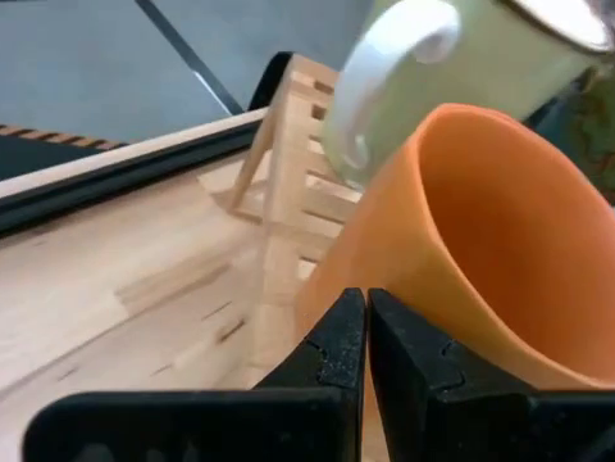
In this photo, of pixel x=434, y=234 and the orange mug at x=478, y=244, the one closer to the camera is pixel x=434, y=234.
From the lens, pixel x=3, y=35 is about 137.7 centimetres away.
In this image, the depth of pixel x=103, y=108 is roughly 139.7 centimetres.
As for pixel x=156, y=236 and pixel x=461, y=171, the farther away is pixel x=156, y=236.
